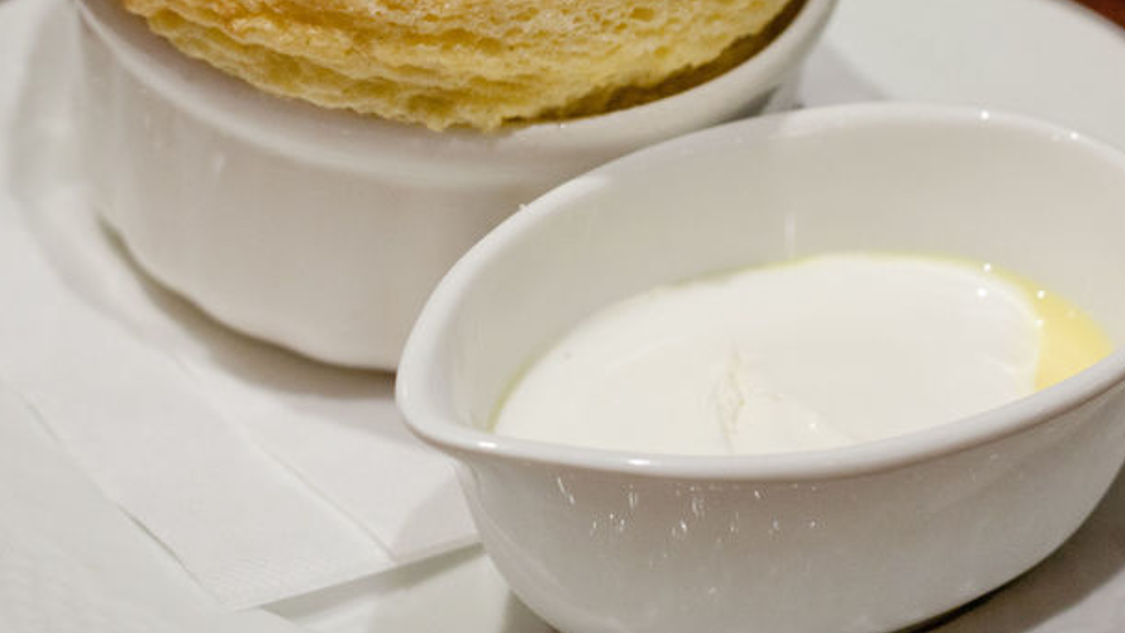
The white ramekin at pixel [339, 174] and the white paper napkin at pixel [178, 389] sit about 3.7 cm from each other.
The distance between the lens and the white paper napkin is 35.3 cm.
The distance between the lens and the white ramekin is 33.9 cm.
